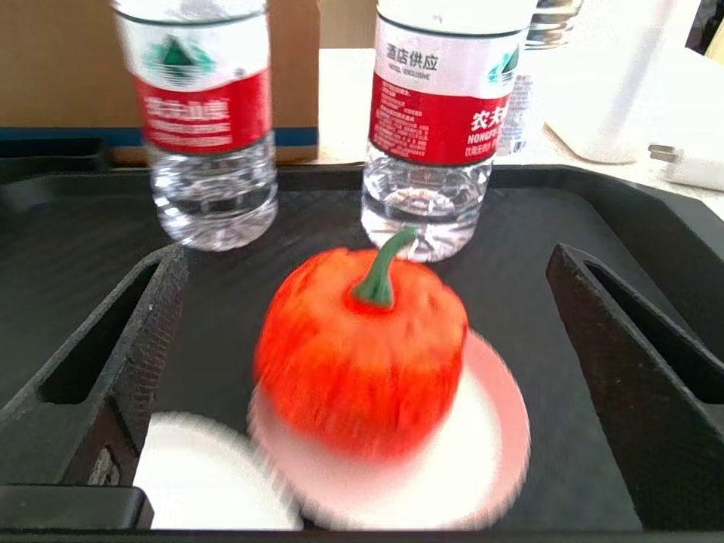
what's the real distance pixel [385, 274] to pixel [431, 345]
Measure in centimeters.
About 2.4 cm.

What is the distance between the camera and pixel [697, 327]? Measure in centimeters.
About 25.0 cm.

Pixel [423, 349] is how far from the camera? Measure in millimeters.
About 140 mm.

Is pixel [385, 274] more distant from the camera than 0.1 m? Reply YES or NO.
YES.

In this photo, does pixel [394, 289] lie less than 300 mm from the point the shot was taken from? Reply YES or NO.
YES.

